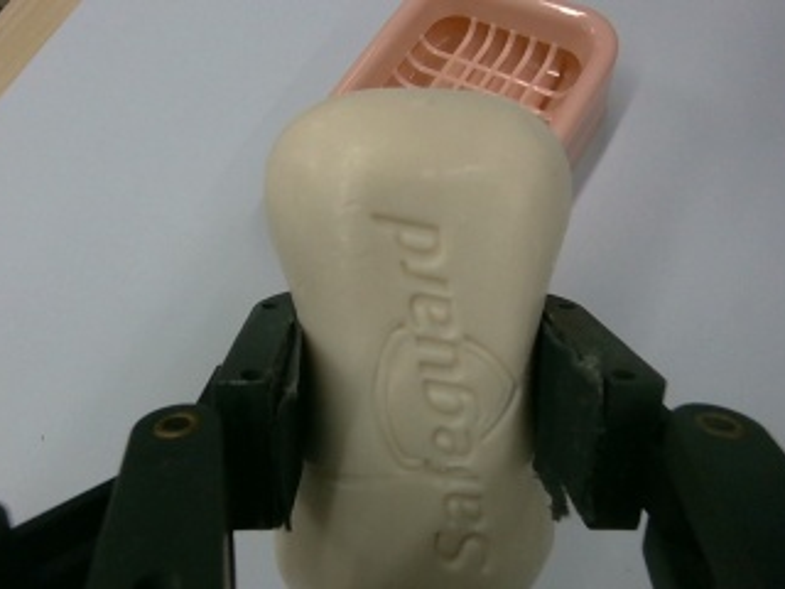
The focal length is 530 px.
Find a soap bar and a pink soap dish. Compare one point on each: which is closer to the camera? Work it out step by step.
Soap bar: at (418, 202), depth ≈ 7.8 cm
Pink soap dish: at (523, 50), depth ≈ 21.5 cm
Comparison: 7.8 < 21.5
Closer to the camera: soap bar
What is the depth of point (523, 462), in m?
0.088
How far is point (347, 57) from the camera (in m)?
0.261
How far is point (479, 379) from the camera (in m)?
0.083
